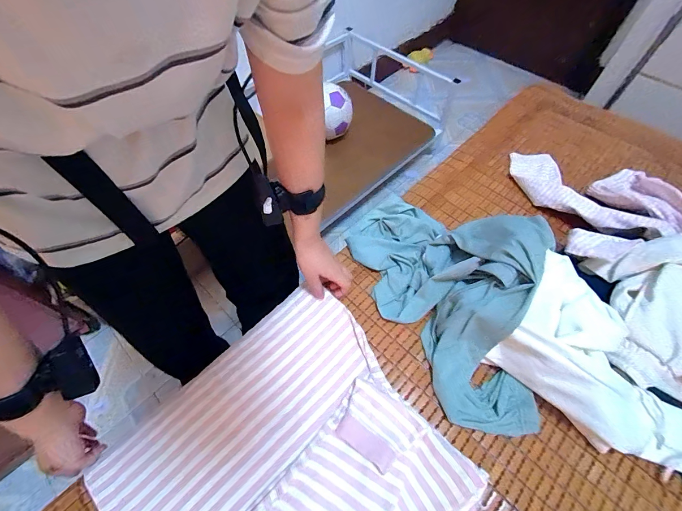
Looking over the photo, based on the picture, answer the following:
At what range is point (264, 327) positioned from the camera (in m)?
0.548

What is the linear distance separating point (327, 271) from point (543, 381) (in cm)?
34.9

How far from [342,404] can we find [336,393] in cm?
2.5

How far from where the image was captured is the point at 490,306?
1.501ft

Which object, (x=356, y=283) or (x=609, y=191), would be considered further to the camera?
(x=609, y=191)

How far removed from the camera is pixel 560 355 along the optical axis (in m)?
0.413

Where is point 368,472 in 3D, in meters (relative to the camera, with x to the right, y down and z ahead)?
(0.037, 0.293, 0.424)

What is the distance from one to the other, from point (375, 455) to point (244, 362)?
0.243m

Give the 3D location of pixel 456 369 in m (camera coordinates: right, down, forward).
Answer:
(0.178, 0.176, 0.486)

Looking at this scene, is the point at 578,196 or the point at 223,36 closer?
the point at 223,36

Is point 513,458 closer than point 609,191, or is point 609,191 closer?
point 513,458

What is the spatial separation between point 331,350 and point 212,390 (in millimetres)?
196

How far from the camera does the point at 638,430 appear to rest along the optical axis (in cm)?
43.3

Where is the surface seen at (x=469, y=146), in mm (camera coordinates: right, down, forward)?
(329, -280, 805)

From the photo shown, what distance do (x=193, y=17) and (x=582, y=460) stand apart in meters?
0.663

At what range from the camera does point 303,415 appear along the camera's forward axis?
1.552 feet

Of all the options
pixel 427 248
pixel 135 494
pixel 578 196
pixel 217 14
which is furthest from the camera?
pixel 578 196

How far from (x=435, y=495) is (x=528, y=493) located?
131 mm

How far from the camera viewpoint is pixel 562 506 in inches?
16.44

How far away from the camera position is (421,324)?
0.546m

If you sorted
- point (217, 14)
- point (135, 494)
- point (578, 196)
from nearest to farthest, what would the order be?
point (217, 14) < point (135, 494) < point (578, 196)

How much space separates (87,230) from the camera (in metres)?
0.362

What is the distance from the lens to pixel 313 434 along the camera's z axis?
447mm
